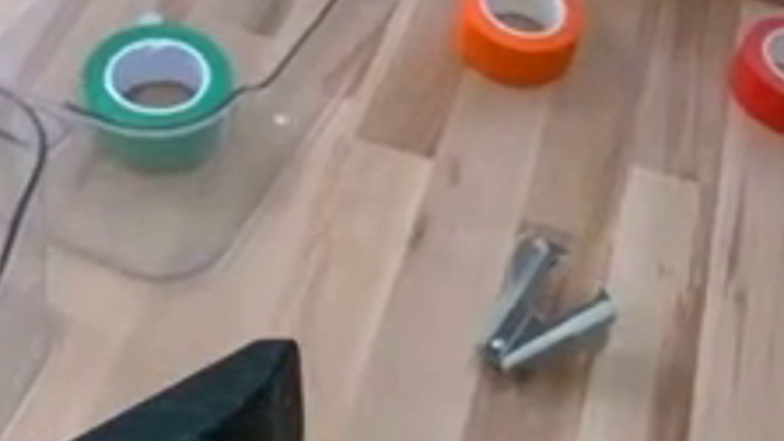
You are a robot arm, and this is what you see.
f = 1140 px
**Question:** Which image direction, left or right, takes a centred tool away from the green tape roll at (155,64)?
**Answer:** right

**Question:** Bucketing x into two bins where bin 0 is the left half, which does the green tape roll at (155,64) fall in, column 0 or column 1?
**Answer:** column 0

